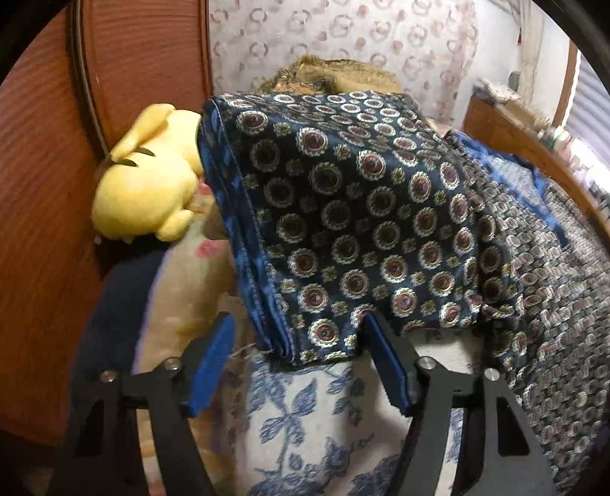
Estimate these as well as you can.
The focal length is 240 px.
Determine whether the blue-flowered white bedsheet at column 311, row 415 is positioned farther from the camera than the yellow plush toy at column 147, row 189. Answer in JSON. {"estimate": false}
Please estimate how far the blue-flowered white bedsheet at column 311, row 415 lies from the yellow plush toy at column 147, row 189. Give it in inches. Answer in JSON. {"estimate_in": 18.4}
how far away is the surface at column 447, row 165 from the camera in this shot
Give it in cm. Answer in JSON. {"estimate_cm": 11.3}
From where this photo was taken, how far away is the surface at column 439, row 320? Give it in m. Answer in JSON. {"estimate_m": 0.110}
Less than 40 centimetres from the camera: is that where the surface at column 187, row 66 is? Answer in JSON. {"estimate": false}
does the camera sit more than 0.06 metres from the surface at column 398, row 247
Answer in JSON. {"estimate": true}
